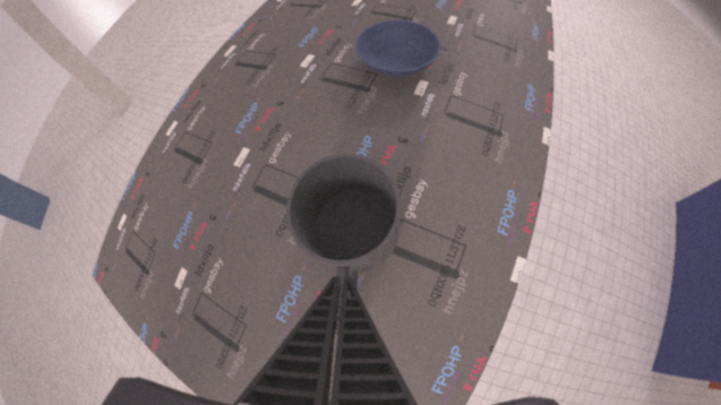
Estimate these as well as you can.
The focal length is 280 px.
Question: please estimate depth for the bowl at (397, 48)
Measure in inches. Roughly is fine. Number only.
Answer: 14

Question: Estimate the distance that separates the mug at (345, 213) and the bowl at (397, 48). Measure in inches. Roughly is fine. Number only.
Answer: 10

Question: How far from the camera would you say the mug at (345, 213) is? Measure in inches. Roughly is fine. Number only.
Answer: 11

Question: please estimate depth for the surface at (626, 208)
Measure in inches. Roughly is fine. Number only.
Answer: 31

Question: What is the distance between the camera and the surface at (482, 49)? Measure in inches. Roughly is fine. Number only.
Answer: 13

